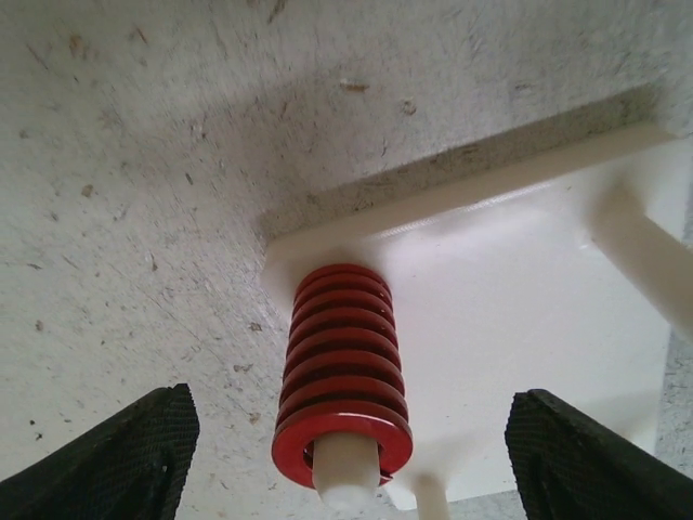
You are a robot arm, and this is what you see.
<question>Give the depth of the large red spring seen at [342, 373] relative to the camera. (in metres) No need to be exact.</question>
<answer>0.09 meters</answer>
